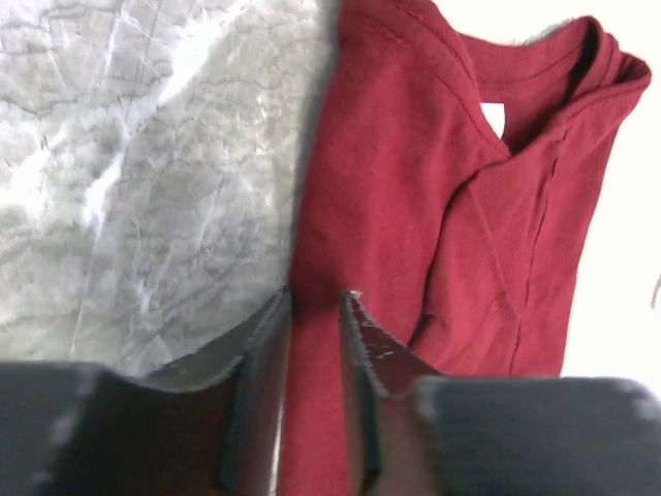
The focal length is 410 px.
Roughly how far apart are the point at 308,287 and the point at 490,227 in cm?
10.3

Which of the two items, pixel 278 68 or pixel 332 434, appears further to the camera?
pixel 332 434

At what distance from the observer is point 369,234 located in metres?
0.149

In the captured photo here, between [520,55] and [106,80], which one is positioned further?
[520,55]

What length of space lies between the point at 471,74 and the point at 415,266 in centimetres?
7.8

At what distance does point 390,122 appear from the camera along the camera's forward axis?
5.51 inches

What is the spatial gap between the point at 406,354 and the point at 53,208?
9.2cm

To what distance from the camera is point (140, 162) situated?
0.108 m

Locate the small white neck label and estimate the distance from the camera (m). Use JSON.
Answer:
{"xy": [494, 118], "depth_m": 0.180}

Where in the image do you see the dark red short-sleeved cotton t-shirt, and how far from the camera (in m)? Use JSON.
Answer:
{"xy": [392, 207], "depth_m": 0.155}

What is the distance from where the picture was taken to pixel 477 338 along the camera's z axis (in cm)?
22.3

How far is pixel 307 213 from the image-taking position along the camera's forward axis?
0.140m

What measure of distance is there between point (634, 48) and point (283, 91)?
0.863 ft

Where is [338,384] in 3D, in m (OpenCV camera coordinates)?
(0.004, 0.056, 0.167)

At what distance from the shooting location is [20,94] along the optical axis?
89 millimetres

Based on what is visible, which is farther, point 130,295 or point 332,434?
point 332,434

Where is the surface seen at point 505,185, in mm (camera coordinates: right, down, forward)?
(84, -31, 193)

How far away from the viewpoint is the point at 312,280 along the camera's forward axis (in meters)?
0.148

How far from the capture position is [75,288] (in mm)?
109
